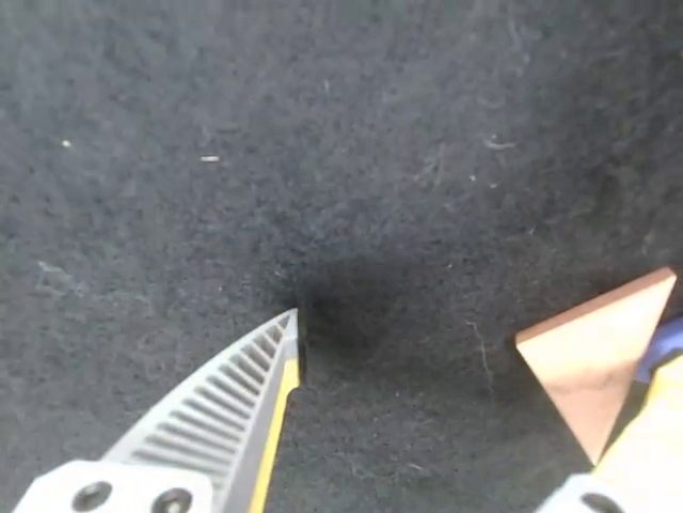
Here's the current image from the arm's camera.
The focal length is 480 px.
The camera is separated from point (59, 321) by 5 inches.
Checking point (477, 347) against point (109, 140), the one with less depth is point (109, 140).
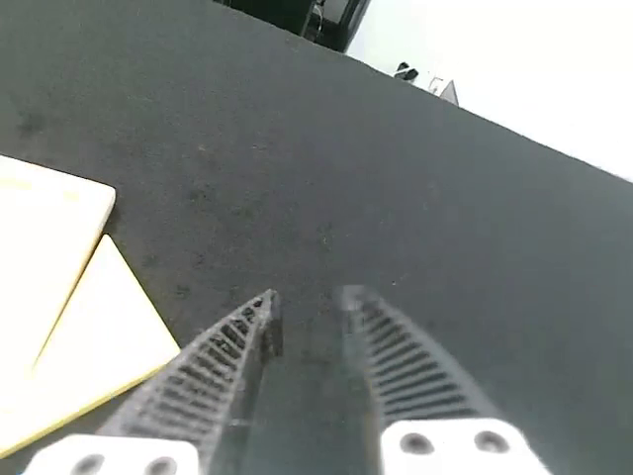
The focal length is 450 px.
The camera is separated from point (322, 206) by 11 inches.
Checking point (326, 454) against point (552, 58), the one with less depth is point (326, 454).
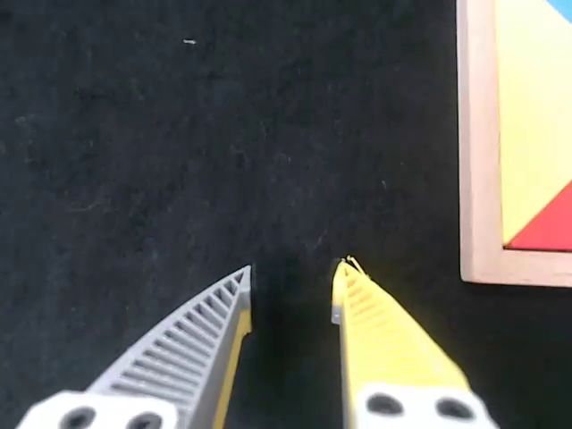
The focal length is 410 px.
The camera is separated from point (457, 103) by 5 inches.
